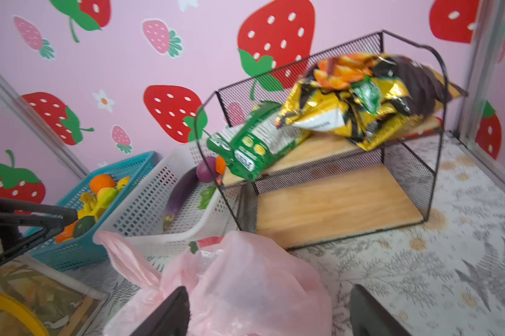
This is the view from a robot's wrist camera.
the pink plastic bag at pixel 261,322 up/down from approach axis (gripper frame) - Down 0.110 meters.
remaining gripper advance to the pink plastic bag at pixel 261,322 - 0.054 meters.
